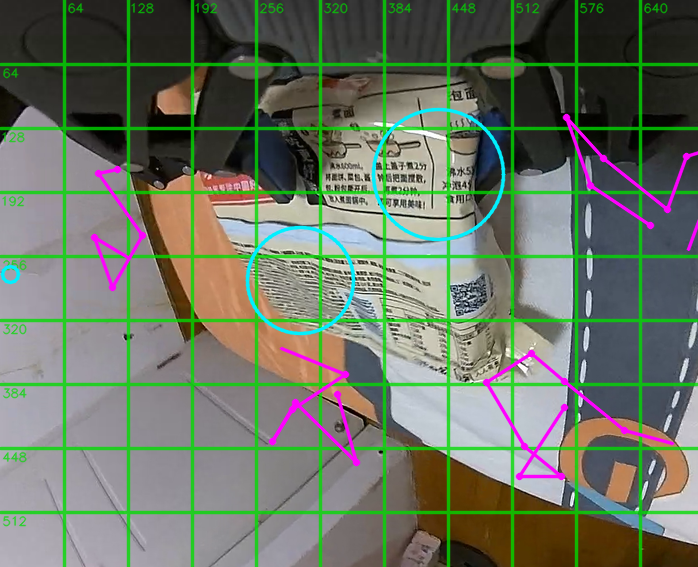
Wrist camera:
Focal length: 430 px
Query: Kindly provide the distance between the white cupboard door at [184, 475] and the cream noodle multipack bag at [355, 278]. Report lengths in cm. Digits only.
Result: 117
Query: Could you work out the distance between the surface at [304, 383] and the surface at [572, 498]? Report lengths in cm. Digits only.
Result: 23
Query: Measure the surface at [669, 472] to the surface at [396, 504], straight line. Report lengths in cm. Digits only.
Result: 114
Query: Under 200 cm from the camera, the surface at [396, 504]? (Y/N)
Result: Y
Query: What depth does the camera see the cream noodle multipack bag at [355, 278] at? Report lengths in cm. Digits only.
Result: 16
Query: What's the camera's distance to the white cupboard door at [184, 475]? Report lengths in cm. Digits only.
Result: 108
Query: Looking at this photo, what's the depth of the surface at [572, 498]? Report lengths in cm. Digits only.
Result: 22
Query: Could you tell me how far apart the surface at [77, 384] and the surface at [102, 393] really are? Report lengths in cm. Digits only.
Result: 11
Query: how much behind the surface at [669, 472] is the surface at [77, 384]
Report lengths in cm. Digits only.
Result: 116
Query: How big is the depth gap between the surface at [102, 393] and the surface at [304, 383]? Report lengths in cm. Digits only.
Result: 104
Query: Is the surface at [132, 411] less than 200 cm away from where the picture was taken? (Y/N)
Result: Y
